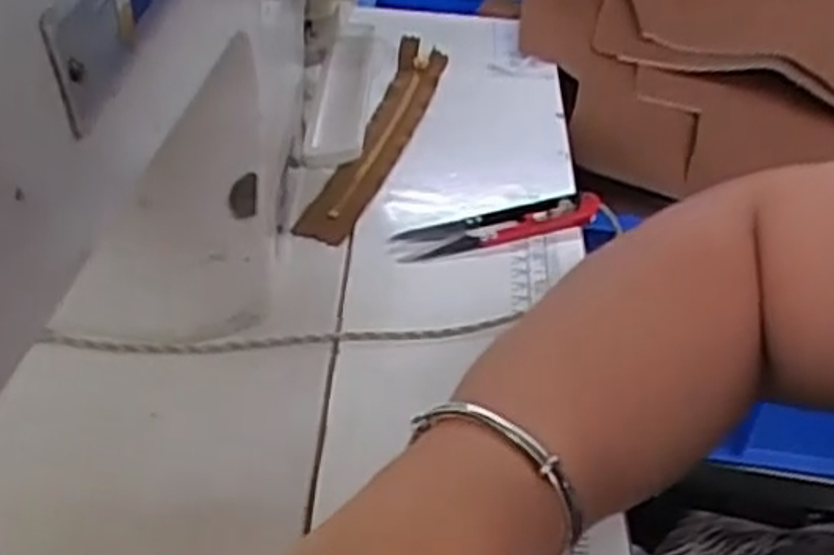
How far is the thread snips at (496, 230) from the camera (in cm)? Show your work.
Edge pixels: (391, 252), (603, 205)
Physical size: about 10.6 cm
Size in the image = sqrt((603 - 391)^2 + (252 - 205)^2) = 217 px
Focal length: about 990 px
Distance from the camera = focal length * physical size / size in the image = 990 * 10.6 / 217 = 48.4 cm
